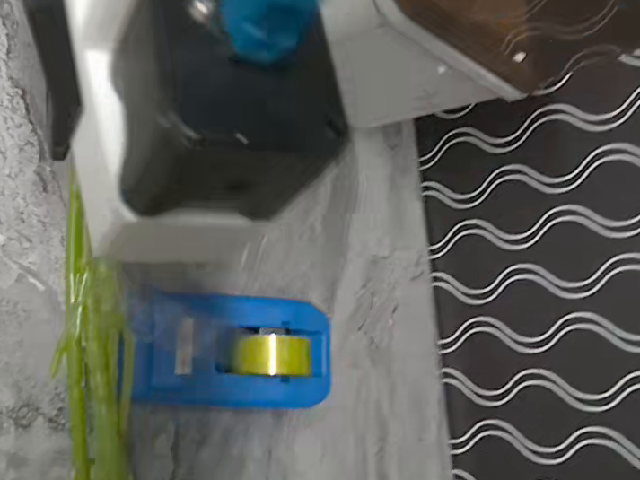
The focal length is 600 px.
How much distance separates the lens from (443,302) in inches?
23.41

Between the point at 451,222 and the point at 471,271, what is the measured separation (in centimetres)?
4.7

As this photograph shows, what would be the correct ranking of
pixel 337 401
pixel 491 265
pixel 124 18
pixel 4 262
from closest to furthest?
pixel 124 18 < pixel 4 262 < pixel 337 401 < pixel 491 265

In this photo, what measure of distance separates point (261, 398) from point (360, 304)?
16.7 cm

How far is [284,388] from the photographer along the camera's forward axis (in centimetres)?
32.3

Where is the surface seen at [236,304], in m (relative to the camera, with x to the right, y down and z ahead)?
(-0.046, 0.031, 0.317)

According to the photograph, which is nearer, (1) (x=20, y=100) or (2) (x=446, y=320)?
(1) (x=20, y=100)

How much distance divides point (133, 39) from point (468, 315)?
51.9 cm

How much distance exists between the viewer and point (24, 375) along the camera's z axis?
0.26 m

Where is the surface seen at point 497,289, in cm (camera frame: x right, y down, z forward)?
(15.4, 3.9, 56.9)

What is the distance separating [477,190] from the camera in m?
0.58

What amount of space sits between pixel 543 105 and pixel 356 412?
0.995 ft

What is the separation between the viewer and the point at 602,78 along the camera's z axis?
530 millimetres

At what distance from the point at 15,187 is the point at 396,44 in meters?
0.21

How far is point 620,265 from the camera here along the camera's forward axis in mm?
516

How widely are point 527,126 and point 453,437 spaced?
0.27 metres

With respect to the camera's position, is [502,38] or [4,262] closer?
[4,262]

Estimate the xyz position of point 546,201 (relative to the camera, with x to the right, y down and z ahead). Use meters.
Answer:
(0.191, -0.034, 0.550)

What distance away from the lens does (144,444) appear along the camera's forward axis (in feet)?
0.99

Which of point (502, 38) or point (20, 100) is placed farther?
point (502, 38)

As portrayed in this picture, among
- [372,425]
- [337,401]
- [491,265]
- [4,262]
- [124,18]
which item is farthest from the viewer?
[491,265]

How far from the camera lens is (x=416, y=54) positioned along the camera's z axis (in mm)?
346

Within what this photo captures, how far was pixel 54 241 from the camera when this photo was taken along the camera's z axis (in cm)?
27.4
